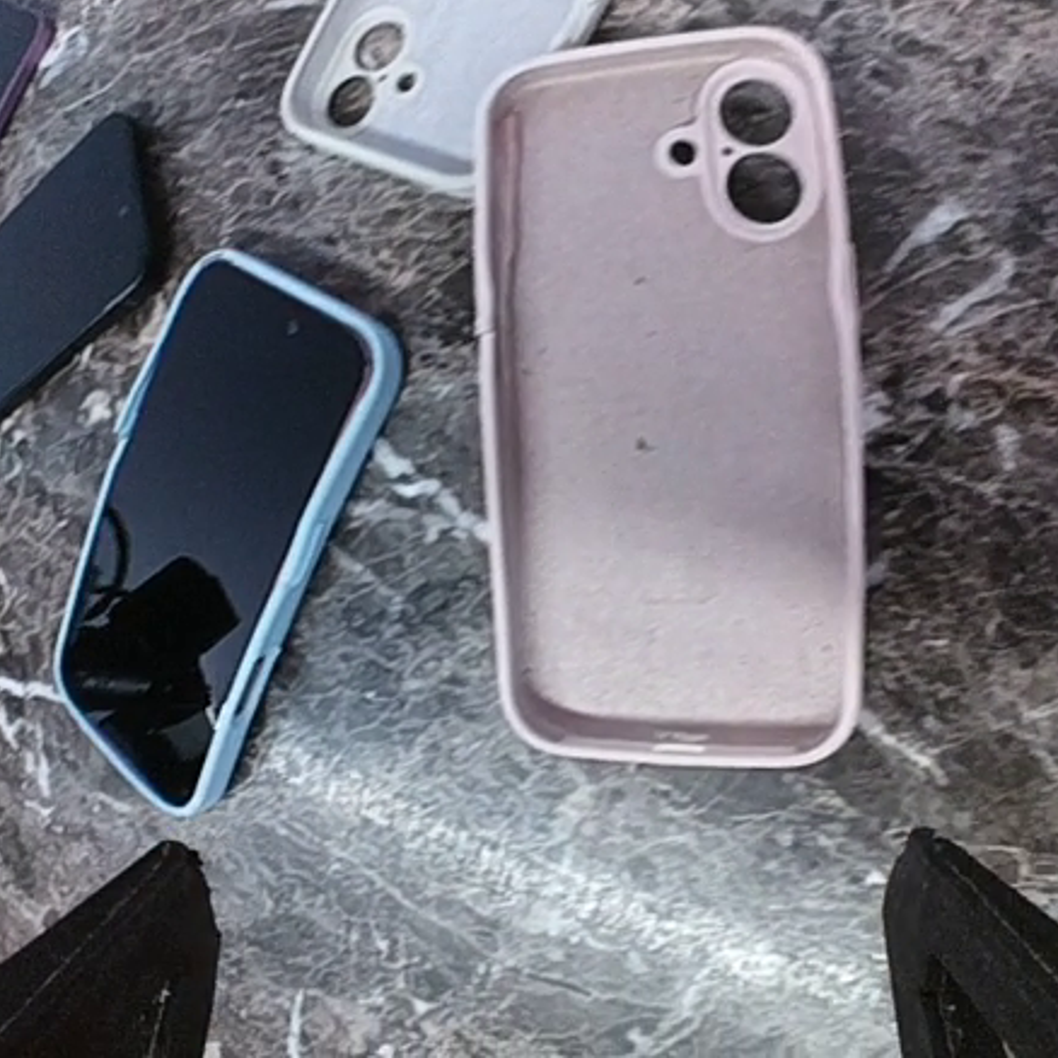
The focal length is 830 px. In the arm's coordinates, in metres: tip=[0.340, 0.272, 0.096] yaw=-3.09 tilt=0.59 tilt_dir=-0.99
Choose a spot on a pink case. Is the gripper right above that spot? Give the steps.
Pink case: pixel (672, 375)
Where the gripper would land: (669, 753)
Offset right in the picture ≈ 0.001 m
Offset up in the picture ≈ 0.077 m
Picture right, in the arm's axes = (cos(yaw), sin(yaw)) = (cos(-3.09), sin(-3.09)) = (-0.999, -0.052)
Picture up, in the arm's axes = (-sin(yaw), cos(yaw)) = (0.052, -0.999)
Move = offset right * picture right + offset up * picture up = 0.001 * (-0.999, -0.052) + 0.077 * (0.052, -0.999) = (0.003, -0.077) m
New position = tip + move = (0.340, 0.272) + (0.003, -0.077) = (0.343, 0.195) m
Length of the move = sqrt(0.003^2 + (-0.077)^2) = 0.077 m
Lined up (within 0.02 m)? 0.077 >= 0.02, so no
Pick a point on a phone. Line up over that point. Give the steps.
Phone: pixel (264, 394)
Where the gripper would land: (669, 753)
Offset right in the picture ≈ -0.100 m
Offset up in the picture ≈ 0.080 m
Picture right, in the arm's axes = (cos(yaw), sin(yaw)) = (cos(-3.09), sin(-3.09)) = (-0.999, -0.052)
Picture up, in the arm's axes = (-sin(yaw), cos(yaw)) = (0.052, -0.999)
Move = offset right * picture right + offset up * picture up = -0.100 * (-0.999, -0.052) + 0.080 * (0.052, -0.999) = (0.104, -0.075) m
New position = tip + move = (0.340, 0.272) + (0.104, -0.075) = (0.444, 0.197) m
Length of the move = sqrt(0.104^2 + (-0.075)^2) = 0.128 m
Lined up to begin with (within 0.02 m)? 0.128 >= 0.02, so no
